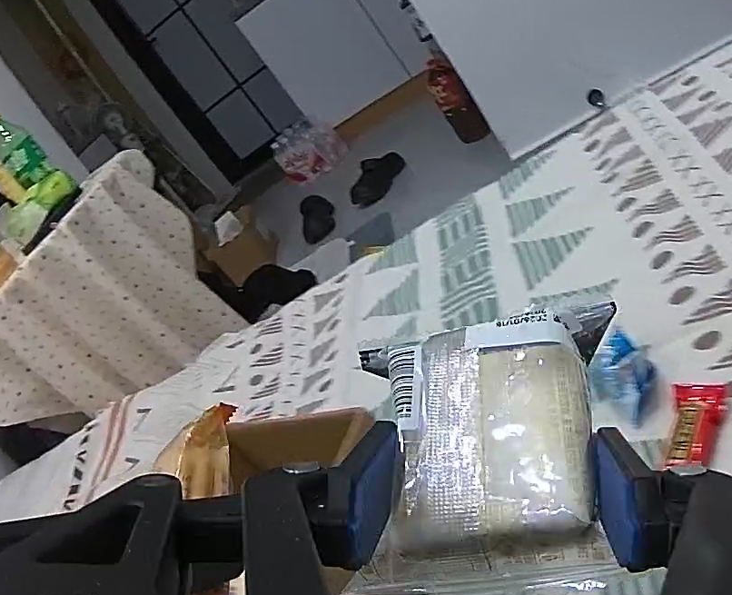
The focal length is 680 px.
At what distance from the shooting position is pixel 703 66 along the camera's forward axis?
60.7 cm

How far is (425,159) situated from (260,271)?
2.221 feet

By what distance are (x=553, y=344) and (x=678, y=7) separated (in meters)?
1.61

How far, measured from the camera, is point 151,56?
3299mm

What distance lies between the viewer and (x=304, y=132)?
2774mm

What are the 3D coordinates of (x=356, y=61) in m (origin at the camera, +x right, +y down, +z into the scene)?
(-0.063, -0.993, 2.757)

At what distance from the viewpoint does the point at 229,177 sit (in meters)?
3.65

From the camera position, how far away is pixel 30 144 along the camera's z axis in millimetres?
1165

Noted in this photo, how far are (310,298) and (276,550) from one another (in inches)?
29.03

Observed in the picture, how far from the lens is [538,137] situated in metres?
1.65

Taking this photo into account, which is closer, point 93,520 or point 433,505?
point 93,520

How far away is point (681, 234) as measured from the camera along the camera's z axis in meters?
0.46

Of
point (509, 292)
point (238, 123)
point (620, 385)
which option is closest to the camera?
point (620, 385)

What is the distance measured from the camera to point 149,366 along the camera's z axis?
3.660 ft

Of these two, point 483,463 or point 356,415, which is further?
point 356,415

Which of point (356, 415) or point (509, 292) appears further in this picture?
point (509, 292)

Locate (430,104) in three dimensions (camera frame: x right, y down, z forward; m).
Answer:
(0.239, -0.760, 2.587)

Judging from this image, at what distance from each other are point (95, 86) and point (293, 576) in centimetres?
364.8

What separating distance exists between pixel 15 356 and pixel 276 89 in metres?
2.59

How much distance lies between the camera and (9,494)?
1049 mm

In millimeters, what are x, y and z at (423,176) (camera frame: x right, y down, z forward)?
(178, -382, 2121)

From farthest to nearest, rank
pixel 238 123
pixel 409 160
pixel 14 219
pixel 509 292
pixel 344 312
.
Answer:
pixel 238 123 → pixel 409 160 → pixel 14 219 → pixel 344 312 → pixel 509 292

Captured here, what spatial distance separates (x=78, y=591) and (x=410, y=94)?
2885 millimetres
